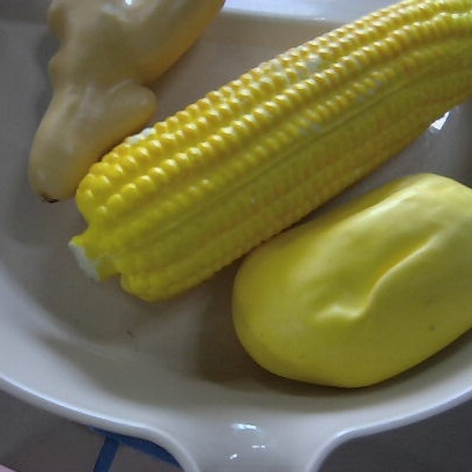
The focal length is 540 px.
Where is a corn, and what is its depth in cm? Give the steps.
Position in the image: (207, 184)
Opposite edges: (261, 64), (341, 190)
Apparent size = √((341 − 261)² + (190 − 64)²) = 149 px
True size ≈ 4.7 cm
Distance from the camera = focal length × true size ÷ apparent size = 540 × 4.7 ÷ 149 = 17.0 cm
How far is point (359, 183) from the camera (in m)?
0.187
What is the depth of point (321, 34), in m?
0.215
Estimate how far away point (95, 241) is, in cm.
15.9
